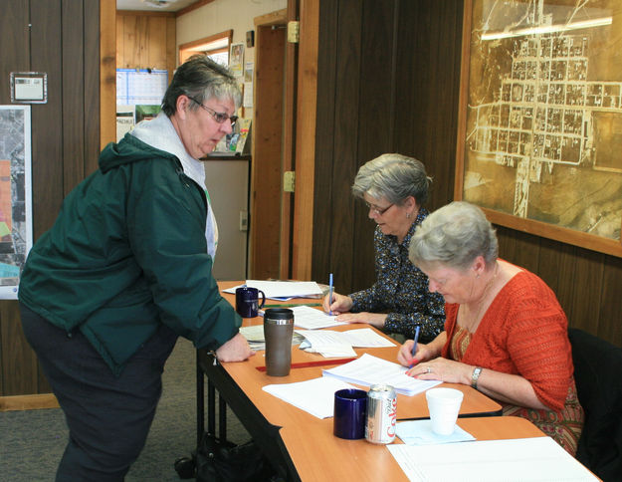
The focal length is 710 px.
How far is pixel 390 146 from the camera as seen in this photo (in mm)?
4152

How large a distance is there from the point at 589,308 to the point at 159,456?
6.25 ft

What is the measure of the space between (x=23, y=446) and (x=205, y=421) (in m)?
0.85

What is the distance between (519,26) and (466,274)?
1454 mm

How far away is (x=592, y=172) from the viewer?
8.25 feet

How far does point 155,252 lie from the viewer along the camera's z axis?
1814mm

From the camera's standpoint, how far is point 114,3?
11.7ft

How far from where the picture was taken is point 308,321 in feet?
8.44

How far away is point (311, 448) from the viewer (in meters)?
1.52

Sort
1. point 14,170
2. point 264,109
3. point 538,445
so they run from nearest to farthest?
point 538,445 → point 14,170 → point 264,109

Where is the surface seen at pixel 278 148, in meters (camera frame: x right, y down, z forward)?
(-0.28, -0.78, 6.02)

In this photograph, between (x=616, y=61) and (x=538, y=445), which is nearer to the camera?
(x=538, y=445)

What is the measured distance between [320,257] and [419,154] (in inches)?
32.1

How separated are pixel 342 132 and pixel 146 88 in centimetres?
575

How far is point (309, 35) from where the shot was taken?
155 inches

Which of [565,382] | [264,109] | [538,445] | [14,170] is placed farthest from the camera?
[264,109]

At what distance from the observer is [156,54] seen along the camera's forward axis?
9.16m

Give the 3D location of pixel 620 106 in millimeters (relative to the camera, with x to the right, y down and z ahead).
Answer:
(1034, -450, 2363)

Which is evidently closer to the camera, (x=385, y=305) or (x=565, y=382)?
(x=565, y=382)

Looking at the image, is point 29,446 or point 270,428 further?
point 29,446

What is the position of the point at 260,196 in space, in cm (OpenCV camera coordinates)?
(-43, -38, 602)

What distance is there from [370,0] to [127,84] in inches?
232

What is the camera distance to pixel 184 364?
4.43 meters
